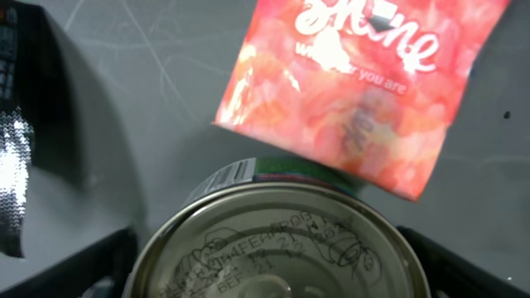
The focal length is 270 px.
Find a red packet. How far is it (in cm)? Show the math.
Position in the image: (344, 89)
Edge pixels: (253, 20), (459, 100)
Apparent size = √((459 − 253)² + (100 − 20)²) = 221 px
Actual size ≈ 4.8 cm
Distance = focal length × actual size ÷ apparent size = 270 × 4.8 ÷ 221 = 5.9 cm
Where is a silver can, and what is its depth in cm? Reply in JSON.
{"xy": [275, 237], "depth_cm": 6.5}
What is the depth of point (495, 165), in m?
0.097
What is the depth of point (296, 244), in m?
0.065
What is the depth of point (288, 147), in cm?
6.1
